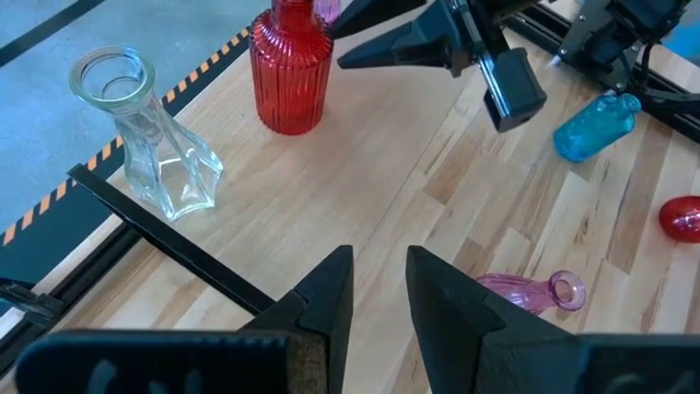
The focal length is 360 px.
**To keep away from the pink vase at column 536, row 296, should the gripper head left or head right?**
Left

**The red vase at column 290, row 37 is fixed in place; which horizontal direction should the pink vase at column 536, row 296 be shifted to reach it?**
Left

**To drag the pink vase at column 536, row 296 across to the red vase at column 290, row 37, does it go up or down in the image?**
Up

